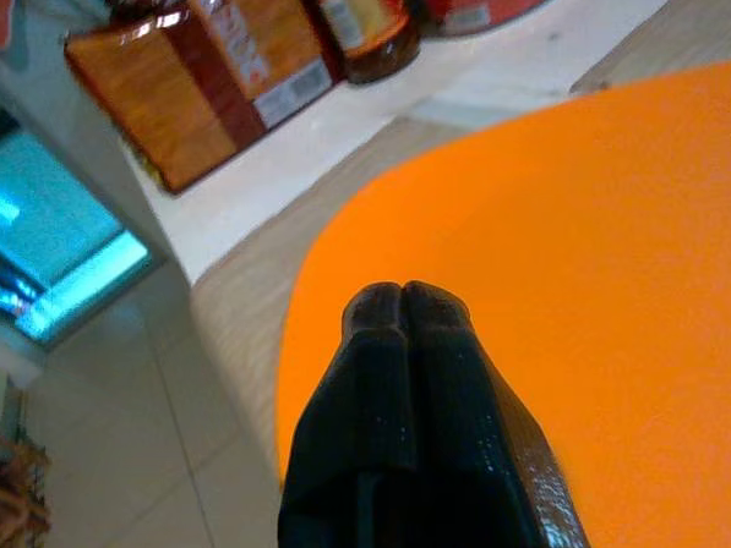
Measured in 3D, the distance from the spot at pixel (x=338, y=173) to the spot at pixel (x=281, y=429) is 165 millimetres.
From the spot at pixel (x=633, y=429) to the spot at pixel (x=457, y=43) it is 315 millimetres.
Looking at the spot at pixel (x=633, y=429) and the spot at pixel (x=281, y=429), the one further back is the spot at pixel (x=281, y=429).
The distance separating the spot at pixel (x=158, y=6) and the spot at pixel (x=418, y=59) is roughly 186 millimetres.
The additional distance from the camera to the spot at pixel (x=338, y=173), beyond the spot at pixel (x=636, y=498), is 180 millimetres.
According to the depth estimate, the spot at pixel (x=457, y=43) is 358 millimetres from the camera.
